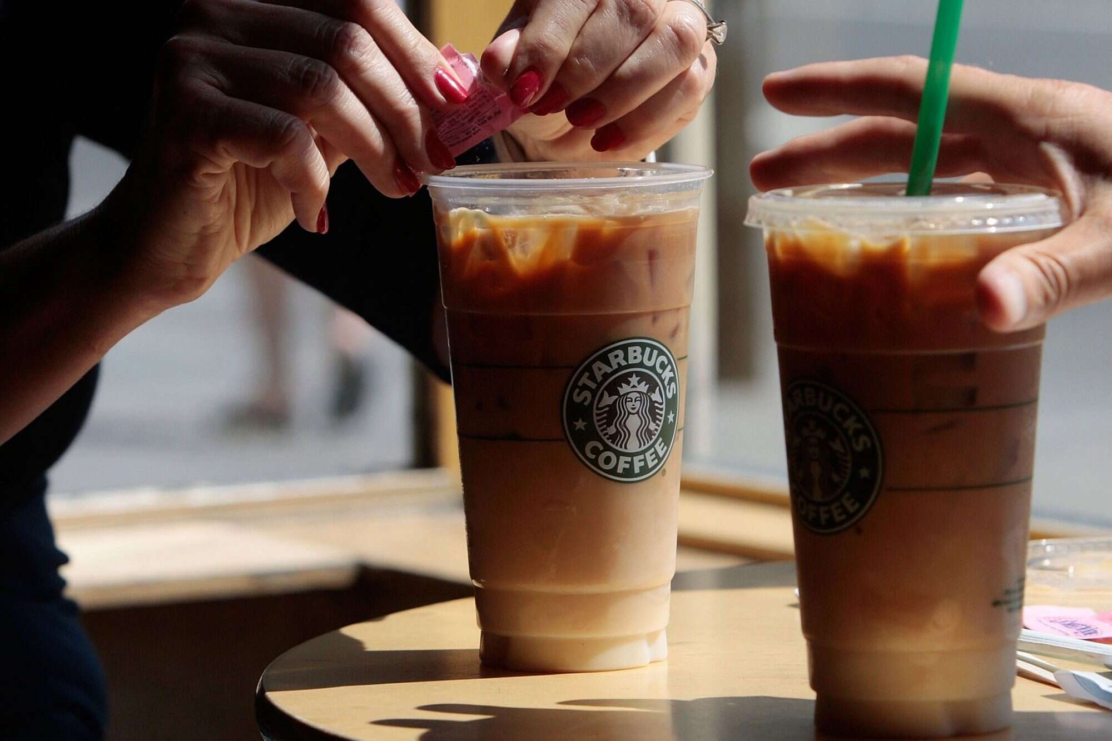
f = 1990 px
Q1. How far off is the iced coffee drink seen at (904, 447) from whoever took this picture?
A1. Approximately 617 millimeters.

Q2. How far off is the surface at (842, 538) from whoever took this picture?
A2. Approximately 629 millimeters.

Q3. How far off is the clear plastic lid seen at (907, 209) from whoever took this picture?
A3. Approximately 611 millimeters.

